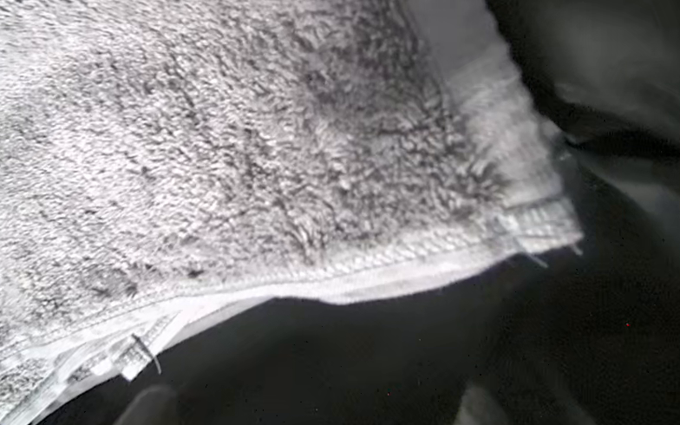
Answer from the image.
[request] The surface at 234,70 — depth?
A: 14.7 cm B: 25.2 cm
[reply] A: 14.7 cm
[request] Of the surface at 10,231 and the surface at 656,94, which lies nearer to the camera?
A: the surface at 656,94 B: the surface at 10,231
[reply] A: the surface at 656,94
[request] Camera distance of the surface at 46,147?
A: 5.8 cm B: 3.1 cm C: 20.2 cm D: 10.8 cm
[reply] C: 20.2 cm
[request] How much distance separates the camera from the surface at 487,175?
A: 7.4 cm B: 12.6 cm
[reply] B: 12.6 cm
